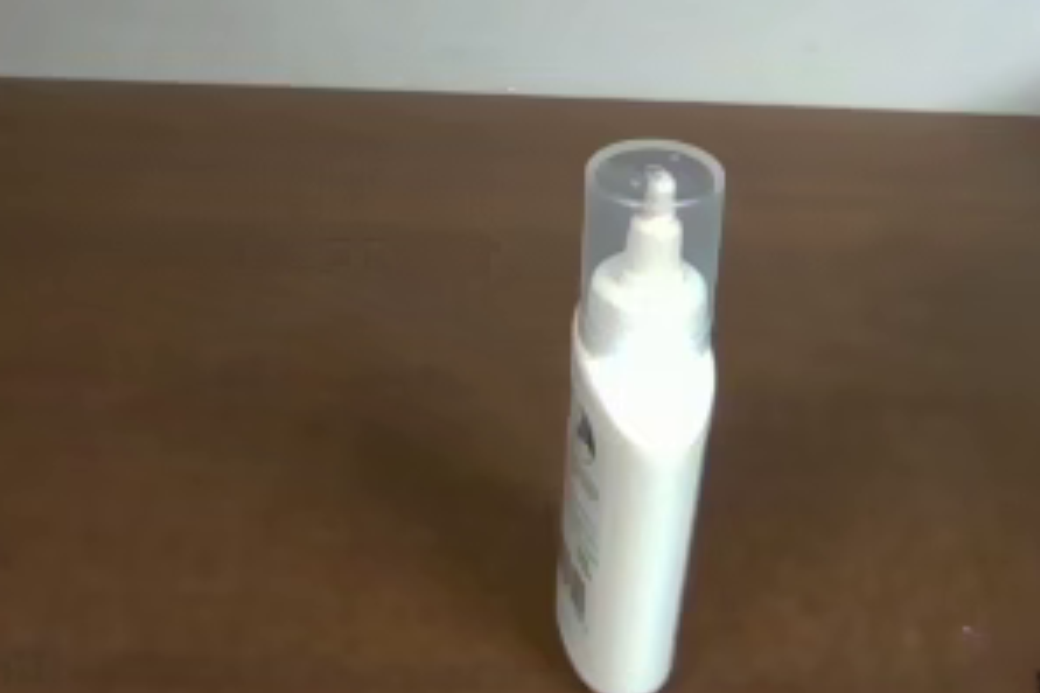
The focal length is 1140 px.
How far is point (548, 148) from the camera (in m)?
0.57
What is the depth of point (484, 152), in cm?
56.4
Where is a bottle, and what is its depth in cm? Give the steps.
Pixel: (642, 362)
Edge pixels: (571, 418), (707, 425)
Apparent size = sqrt((707 - 571)^2 + (425 - 418)^2) = 136 px
Actual size ≈ 3.0 cm
Distance = focal length * actual size / apparent size = 1140 * 3.0 / 136 = 25.1 cm
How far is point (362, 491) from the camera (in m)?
0.35
